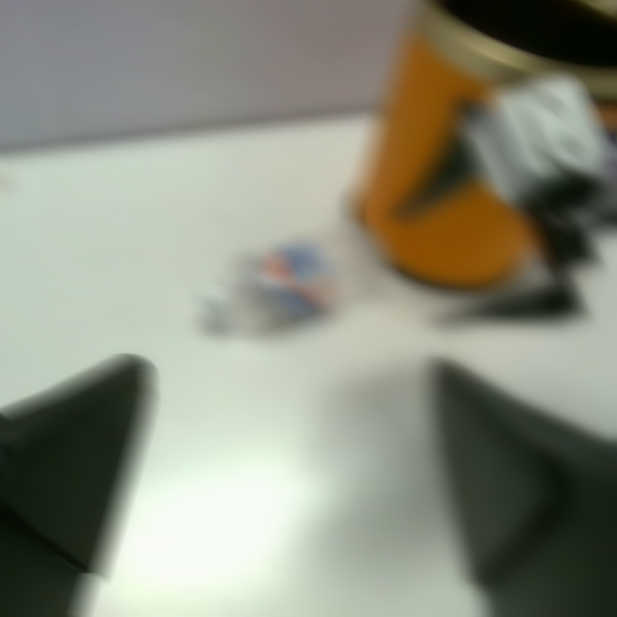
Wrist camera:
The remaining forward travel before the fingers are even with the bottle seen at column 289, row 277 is 0.253 m.
